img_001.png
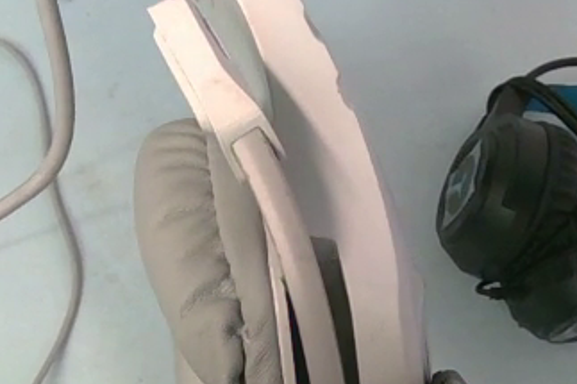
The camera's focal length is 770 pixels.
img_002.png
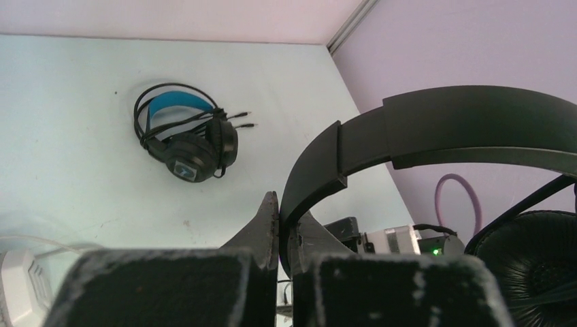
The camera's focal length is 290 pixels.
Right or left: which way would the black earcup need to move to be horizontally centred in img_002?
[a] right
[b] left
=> [a] right
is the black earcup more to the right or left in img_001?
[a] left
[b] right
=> [b] right
